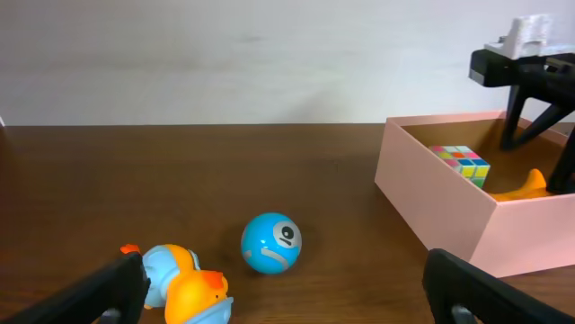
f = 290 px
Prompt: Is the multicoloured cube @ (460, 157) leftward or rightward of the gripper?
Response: Compared with the jaws, the multicoloured cube @ (460, 157) is off to the right.

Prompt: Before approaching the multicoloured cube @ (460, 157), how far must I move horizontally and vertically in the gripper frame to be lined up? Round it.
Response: The in-plane displacement from the gripper axis to the multicoloured cube @ (460, 157) amounts to 0.23 metres to the right and 0.09 metres down.

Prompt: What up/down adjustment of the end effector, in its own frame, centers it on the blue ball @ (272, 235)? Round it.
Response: The up/down move of the end effector in its own frame that lines it up with the blue ball @ (272, 235) is 0.10 metres down.

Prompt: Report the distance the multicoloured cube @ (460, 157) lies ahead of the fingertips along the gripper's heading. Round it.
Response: Ignoring sideways offset, the multicoloured cube @ (460, 157) is ahead of the fingertips along the approach axis by 0.27 metres.

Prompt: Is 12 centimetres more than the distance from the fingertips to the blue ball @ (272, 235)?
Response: no

